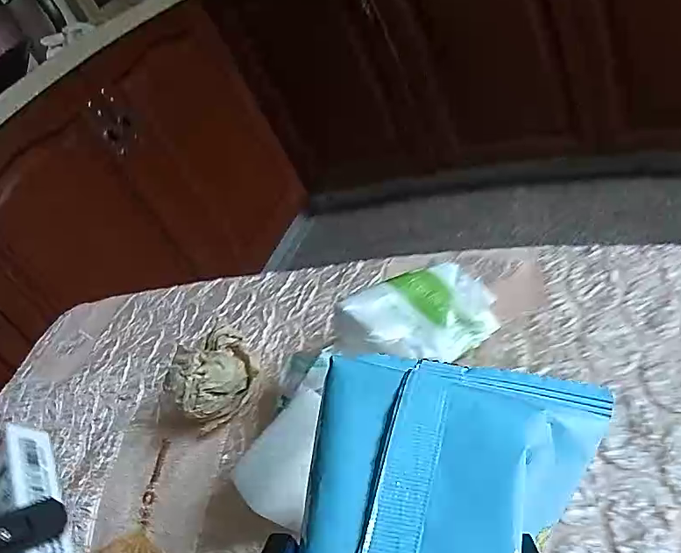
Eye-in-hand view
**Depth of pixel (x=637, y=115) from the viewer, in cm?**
107.9

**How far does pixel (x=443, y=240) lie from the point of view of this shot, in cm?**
128.0

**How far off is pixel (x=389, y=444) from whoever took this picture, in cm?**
10.9

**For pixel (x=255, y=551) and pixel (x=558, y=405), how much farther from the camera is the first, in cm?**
12.2

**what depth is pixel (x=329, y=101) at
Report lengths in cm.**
134.2

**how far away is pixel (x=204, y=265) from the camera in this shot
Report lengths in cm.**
119.1

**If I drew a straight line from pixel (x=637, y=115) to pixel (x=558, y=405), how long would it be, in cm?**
121.9

